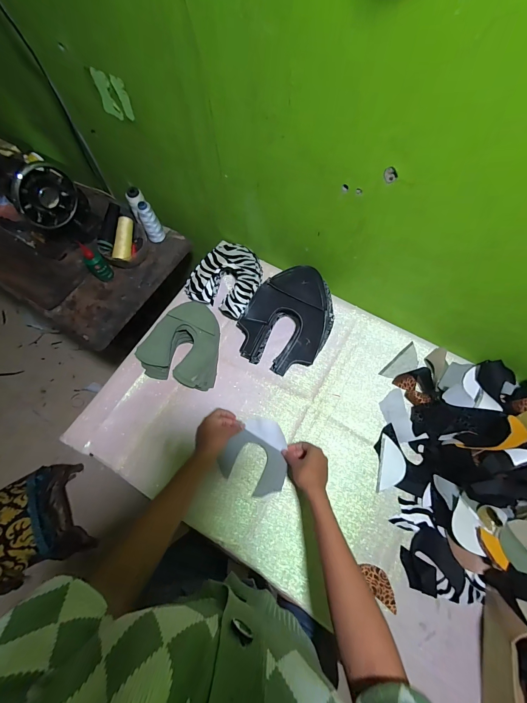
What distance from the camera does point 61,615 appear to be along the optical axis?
259mm

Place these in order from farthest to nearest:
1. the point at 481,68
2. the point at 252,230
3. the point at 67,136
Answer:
the point at 67,136 → the point at 252,230 → the point at 481,68

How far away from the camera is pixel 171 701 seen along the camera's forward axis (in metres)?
0.188

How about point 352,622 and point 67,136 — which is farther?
point 67,136

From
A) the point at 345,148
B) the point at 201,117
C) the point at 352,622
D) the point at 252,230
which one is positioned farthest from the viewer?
the point at 252,230

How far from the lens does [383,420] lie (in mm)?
635

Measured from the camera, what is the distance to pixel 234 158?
1.896ft

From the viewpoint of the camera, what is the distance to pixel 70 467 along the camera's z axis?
127.1 centimetres

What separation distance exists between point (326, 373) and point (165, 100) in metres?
0.639

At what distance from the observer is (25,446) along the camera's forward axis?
1482 millimetres

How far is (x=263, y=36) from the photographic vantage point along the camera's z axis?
38.7cm

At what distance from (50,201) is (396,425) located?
93.3 centimetres

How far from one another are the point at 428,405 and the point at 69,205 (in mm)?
952

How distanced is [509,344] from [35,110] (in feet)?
4.384

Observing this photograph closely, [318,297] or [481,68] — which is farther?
[318,297]

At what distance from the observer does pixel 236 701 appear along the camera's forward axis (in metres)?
0.201

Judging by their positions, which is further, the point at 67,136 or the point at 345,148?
the point at 67,136

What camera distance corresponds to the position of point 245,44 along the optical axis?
15.94 inches

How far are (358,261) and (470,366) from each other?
344 mm

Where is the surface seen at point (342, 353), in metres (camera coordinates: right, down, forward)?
(0.185, 0.004, 0.700)

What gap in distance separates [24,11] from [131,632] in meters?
1.001

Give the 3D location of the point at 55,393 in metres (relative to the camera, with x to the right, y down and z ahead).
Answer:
(-1.048, 0.212, 1.499)

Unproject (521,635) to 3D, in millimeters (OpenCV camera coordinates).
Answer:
(369, 406, 426)
